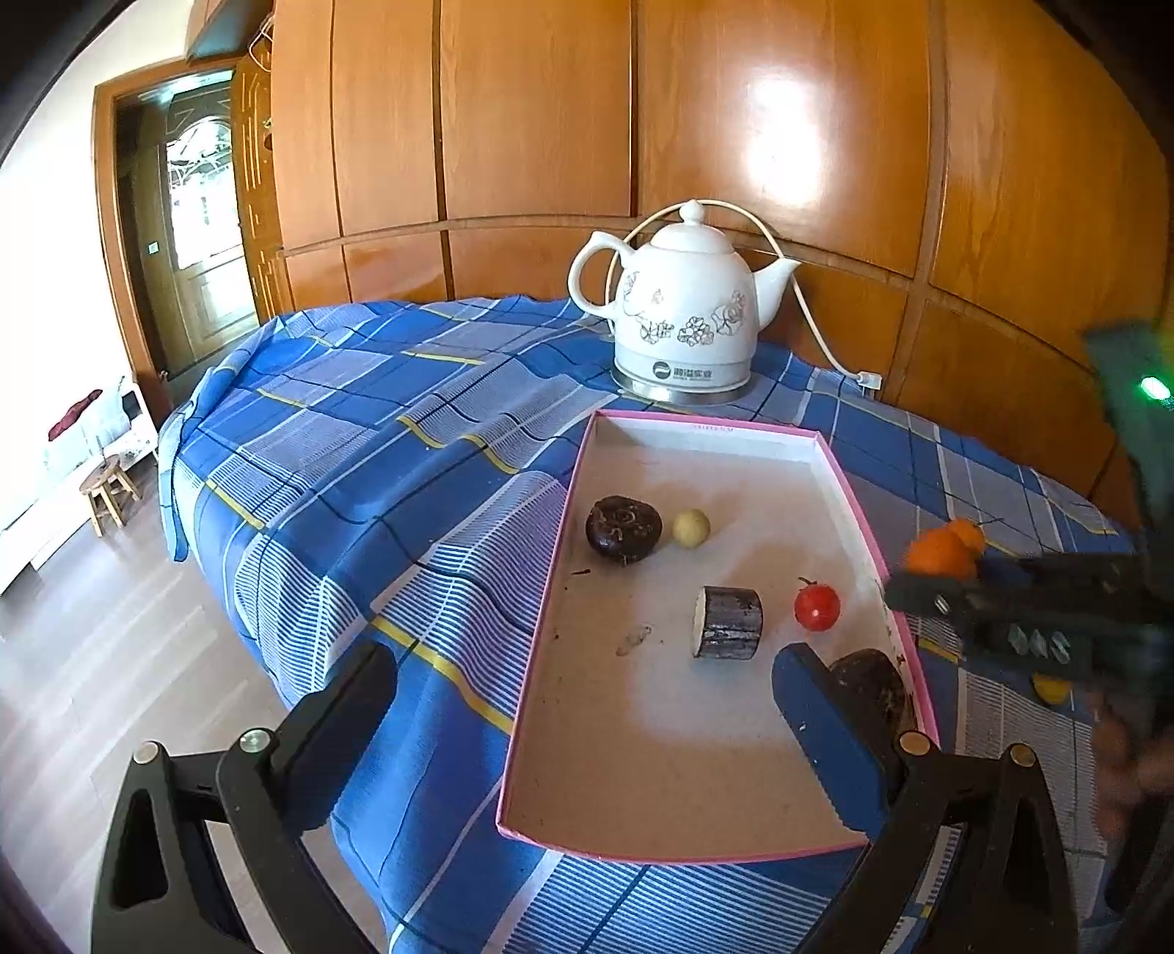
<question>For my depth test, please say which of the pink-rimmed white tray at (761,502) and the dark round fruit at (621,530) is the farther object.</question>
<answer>pink-rimmed white tray</answer>
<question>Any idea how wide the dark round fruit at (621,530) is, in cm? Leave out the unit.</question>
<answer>4</answer>
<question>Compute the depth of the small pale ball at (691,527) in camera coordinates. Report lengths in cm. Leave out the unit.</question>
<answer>26</answer>
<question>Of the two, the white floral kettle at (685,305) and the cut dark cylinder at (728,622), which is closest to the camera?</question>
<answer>cut dark cylinder</answer>
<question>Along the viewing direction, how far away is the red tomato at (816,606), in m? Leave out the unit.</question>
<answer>0.21</answer>
